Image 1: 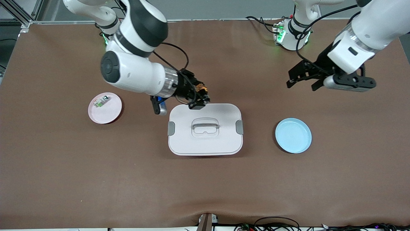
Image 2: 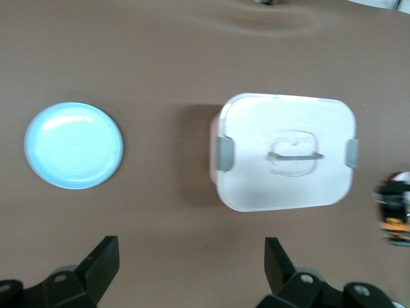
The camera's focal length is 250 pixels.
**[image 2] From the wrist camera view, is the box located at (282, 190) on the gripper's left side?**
no

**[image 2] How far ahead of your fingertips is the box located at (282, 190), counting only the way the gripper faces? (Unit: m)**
0.360 meters

